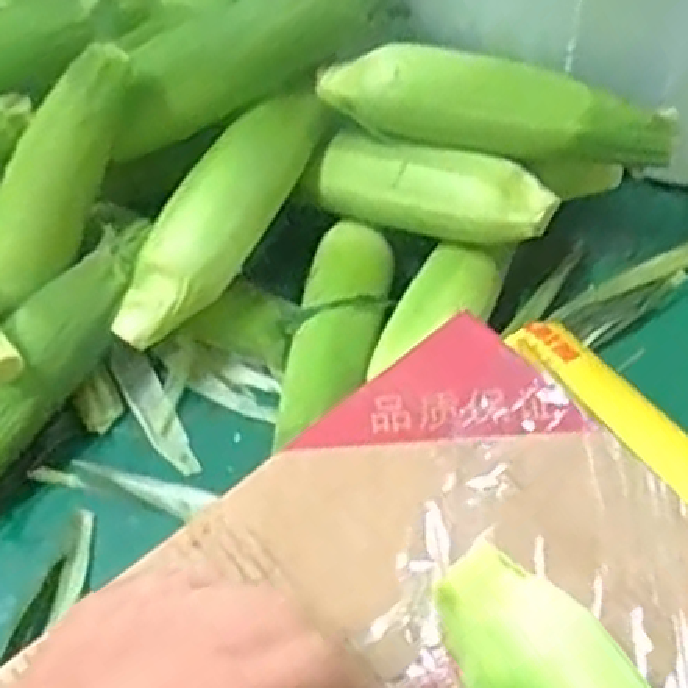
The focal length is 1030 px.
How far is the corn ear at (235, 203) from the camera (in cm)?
64.3
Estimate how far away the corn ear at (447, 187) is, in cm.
65.8
